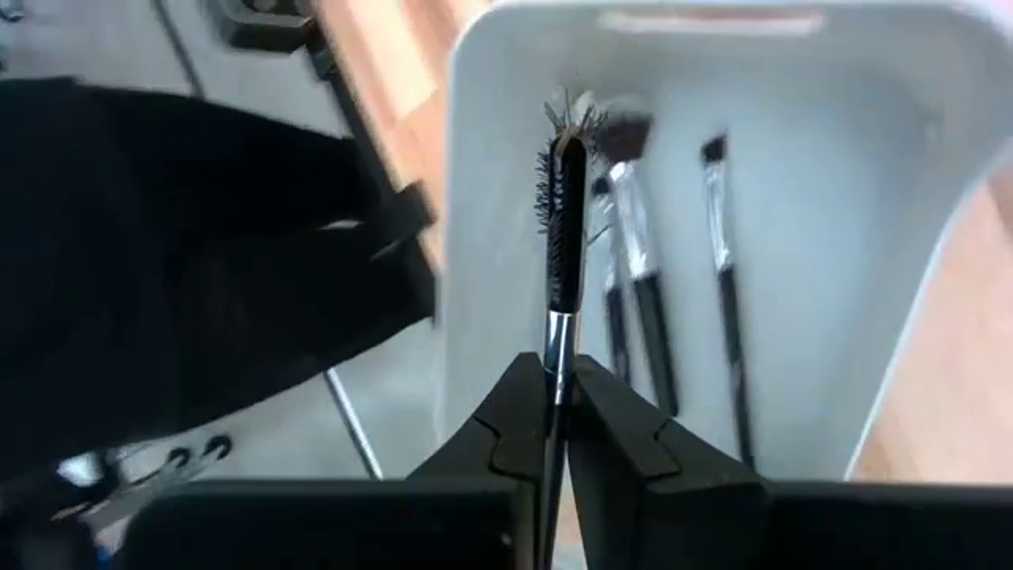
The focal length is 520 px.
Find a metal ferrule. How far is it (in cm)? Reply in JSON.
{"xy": [627, 212], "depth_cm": 22.1}
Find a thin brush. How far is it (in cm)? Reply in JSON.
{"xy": [713, 152], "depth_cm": 19.7}
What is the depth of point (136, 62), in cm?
198.3
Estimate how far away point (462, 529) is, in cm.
3.5
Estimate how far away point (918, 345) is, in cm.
18.0
